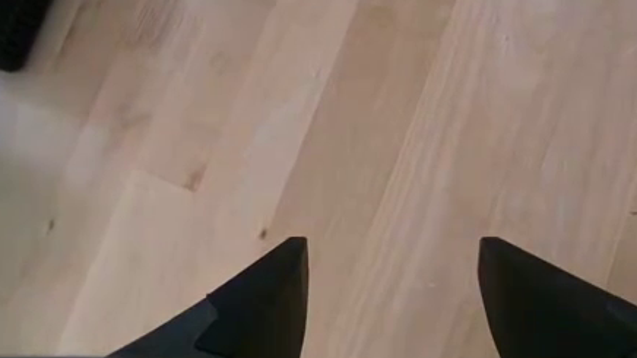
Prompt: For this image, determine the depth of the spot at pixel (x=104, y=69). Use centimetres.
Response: about 29.2cm

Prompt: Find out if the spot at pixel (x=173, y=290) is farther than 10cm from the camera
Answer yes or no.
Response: yes

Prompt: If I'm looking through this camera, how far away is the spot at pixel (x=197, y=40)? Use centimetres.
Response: about 26.9cm

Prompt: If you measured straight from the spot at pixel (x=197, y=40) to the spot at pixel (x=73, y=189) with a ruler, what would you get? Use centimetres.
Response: about 11.1cm

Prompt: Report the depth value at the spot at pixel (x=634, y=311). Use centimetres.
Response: about 6.5cm

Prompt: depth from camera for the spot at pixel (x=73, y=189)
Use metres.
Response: about 0.280m

